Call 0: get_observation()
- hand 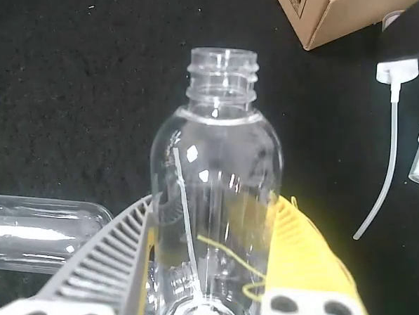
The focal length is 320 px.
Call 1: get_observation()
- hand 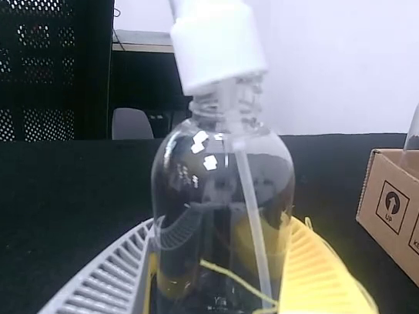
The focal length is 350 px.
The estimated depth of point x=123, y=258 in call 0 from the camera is 94 millimetres.
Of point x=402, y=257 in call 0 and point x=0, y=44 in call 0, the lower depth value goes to point x=402, y=257 in call 0.
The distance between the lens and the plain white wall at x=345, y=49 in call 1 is 858 millimetres.
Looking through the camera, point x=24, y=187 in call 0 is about 236 millimetres away.
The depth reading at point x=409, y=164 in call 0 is 209 millimetres.
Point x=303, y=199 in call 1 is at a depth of 293 millimetres.
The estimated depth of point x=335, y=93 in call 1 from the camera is 914 millimetres.
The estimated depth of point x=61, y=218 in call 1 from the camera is 252 millimetres.
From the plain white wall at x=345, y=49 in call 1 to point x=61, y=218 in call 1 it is 808 millimetres.
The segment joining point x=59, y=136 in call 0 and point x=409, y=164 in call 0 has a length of 247 millimetres.
